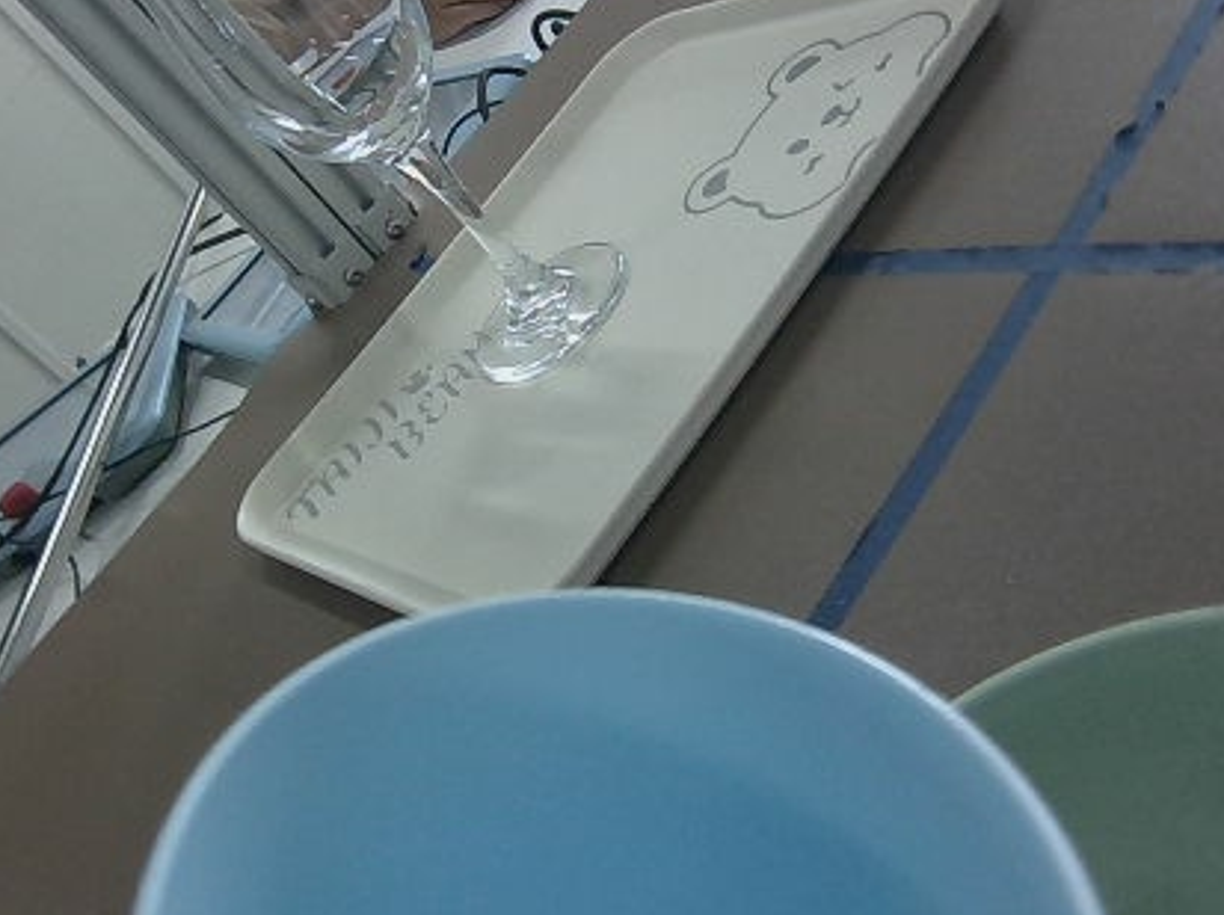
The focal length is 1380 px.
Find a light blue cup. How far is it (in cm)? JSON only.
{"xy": [413, 830], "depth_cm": 16.0}
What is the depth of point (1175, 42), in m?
0.40
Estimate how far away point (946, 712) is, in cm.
13.6
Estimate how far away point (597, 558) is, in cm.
39.4
